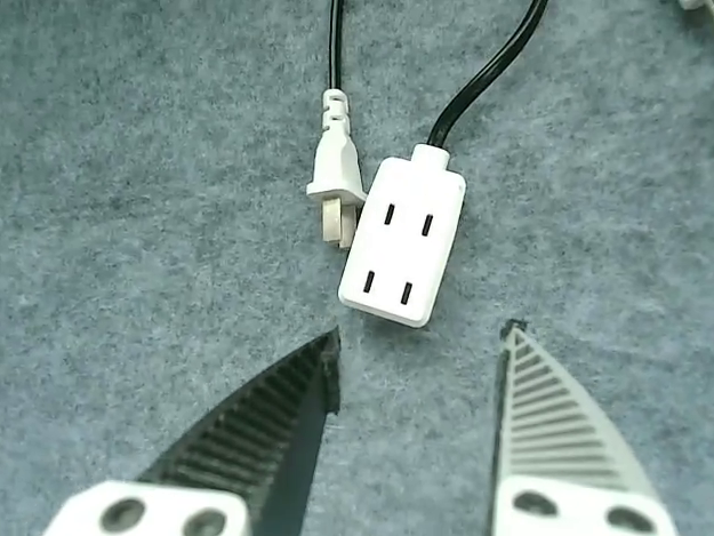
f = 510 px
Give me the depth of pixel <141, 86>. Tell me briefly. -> The camera is 19.6 centimeters from pixel <141, 86>.
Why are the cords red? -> The cords aren't red; they are black.
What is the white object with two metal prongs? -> An electrical plug
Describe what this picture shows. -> A gripper's two pointed, ridged fingers reach over a grey fabric-like surface where a white plug and a white outlet block lie side by side on black cords.
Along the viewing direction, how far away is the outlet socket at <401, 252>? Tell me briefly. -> I'd estimate 15.7 centimeters.
